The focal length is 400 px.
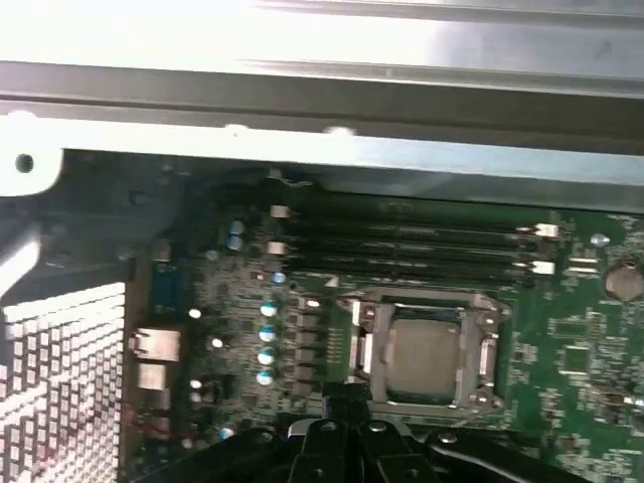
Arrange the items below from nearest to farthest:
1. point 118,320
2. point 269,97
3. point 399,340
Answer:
point 269,97 → point 118,320 → point 399,340

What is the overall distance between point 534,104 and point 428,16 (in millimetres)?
208

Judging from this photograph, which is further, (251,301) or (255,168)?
(251,301)

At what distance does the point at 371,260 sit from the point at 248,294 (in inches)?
3.08

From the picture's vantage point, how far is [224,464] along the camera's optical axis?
94mm

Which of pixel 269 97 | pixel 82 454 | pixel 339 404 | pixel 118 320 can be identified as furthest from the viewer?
pixel 118 320

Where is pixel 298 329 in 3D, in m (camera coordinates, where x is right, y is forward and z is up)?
(-0.014, 0.242, -0.051)

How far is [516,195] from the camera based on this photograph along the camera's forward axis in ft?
0.735

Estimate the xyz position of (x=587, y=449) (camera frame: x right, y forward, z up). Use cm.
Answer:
(16.2, 24.1, -12.4)

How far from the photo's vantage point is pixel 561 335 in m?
0.238

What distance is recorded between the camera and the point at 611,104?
87 mm

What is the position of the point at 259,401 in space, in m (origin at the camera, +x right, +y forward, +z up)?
(-0.039, 0.246, -0.097)

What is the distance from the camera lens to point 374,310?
236mm

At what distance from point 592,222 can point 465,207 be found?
0.077 meters

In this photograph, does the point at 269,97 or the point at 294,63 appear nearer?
the point at 269,97

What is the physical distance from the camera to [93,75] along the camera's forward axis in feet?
0.298

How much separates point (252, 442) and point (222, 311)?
0.147 metres

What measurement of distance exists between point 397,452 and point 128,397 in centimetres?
17.2

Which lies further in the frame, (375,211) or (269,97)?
(375,211)

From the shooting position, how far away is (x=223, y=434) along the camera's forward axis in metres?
0.241

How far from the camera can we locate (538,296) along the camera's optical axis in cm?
23.8

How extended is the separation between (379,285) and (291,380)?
0.263 ft

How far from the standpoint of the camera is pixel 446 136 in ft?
0.291
